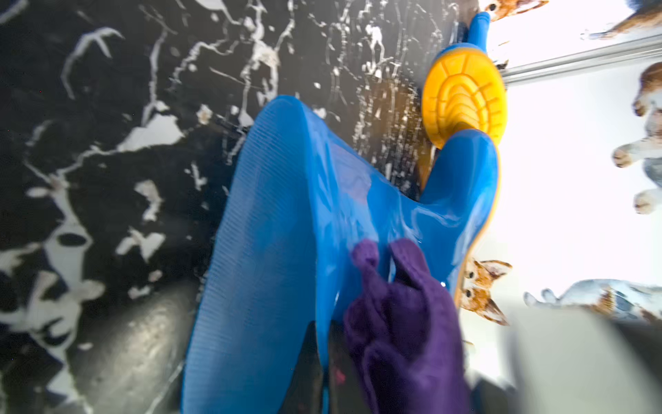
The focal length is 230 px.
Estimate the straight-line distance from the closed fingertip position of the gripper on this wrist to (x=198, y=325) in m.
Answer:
0.06

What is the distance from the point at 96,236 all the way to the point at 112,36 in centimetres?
6.8

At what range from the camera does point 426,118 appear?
292 millimetres

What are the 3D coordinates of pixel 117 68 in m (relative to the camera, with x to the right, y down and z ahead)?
(-0.075, -0.046, 0.085)

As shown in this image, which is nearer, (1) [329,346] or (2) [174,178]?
(1) [329,346]

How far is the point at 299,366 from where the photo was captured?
0.07 meters

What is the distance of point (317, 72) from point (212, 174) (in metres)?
0.10

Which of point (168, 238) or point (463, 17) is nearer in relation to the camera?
point (168, 238)

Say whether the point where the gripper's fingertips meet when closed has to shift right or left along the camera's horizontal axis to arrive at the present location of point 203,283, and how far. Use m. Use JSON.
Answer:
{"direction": "left", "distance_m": 0.059}

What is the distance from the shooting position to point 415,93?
280mm

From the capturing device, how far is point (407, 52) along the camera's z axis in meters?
0.25

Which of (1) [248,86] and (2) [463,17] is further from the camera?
(2) [463,17]

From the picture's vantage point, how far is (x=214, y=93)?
0.361 ft

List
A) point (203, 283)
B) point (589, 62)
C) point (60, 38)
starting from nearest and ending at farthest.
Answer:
point (60, 38) < point (203, 283) < point (589, 62)

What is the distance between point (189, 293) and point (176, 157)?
0.06 meters

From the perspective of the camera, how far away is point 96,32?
0.08m

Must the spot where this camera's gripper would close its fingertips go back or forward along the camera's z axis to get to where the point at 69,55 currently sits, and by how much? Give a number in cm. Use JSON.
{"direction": "back", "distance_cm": 2.0}

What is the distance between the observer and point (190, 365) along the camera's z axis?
0.11 metres

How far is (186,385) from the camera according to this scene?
11.0cm

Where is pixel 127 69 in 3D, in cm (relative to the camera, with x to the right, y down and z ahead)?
(-7.3, -4.7, 8.7)

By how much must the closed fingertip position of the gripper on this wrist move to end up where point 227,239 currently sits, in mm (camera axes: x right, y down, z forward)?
(-49, -33, 21)

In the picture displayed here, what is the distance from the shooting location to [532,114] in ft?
2.03

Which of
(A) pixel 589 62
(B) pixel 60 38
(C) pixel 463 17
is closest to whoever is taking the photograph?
(B) pixel 60 38

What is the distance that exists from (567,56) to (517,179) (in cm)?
29.7

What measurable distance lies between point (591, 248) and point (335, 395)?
2.417ft

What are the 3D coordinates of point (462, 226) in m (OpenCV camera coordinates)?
(0.125, 0.020, 0.208)

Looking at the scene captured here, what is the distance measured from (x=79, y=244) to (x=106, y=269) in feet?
0.04
